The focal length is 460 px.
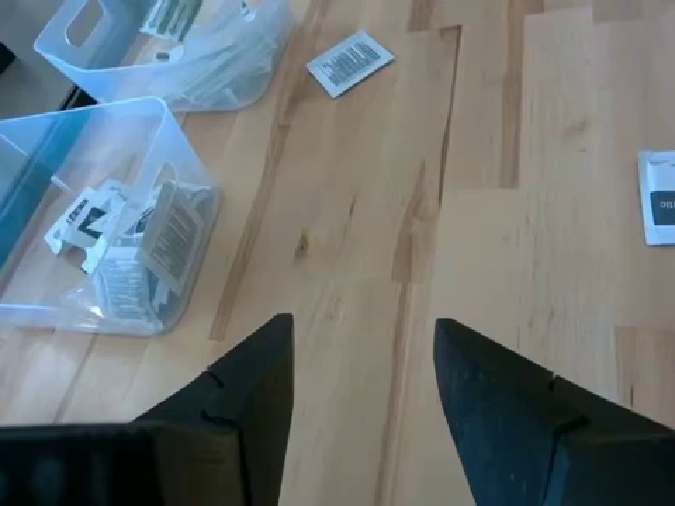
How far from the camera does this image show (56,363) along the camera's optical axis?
0.306m

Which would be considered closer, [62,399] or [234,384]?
[234,384]

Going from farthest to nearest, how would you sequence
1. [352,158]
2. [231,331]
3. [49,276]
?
[49,276], [352,158], [231,331]

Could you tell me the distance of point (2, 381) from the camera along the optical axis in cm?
31.4

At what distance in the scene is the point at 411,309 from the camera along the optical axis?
248mm

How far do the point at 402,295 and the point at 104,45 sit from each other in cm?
39.4

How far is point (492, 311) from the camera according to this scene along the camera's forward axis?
23.4 cm

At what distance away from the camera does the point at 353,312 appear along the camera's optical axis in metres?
0.258

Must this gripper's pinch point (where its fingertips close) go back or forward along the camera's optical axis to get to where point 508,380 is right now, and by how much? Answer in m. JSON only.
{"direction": "back", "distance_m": 0.036}

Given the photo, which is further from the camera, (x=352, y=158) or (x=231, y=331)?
(x=352, y=158)

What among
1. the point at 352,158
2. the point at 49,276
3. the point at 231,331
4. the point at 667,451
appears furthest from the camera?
the point at 49,276

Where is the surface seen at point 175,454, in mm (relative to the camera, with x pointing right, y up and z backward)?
(-15, -18, -41)

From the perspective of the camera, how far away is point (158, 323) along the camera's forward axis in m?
0.287

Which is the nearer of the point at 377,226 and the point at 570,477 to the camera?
the point at 570,477

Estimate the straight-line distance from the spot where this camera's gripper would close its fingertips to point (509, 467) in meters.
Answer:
0.045

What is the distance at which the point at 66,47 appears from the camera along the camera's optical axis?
39.8cm

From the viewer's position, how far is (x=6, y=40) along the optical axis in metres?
2.671

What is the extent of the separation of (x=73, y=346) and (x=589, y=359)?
31.5 centimetres

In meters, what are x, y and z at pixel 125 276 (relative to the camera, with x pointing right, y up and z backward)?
(-0.132, -0.015, -0.280)

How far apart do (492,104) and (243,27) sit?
22.3cm

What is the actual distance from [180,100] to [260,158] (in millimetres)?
108

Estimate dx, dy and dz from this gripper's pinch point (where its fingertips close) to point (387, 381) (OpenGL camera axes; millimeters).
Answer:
(18, -46, -123)

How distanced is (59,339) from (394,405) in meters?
0.244

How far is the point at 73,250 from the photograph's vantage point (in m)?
0.351

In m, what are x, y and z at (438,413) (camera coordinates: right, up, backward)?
(0.048, -0.077, -0.218)

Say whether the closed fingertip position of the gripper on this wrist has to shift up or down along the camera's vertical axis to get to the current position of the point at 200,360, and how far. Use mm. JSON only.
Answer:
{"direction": "down", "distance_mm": 45}

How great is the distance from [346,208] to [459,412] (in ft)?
0.704
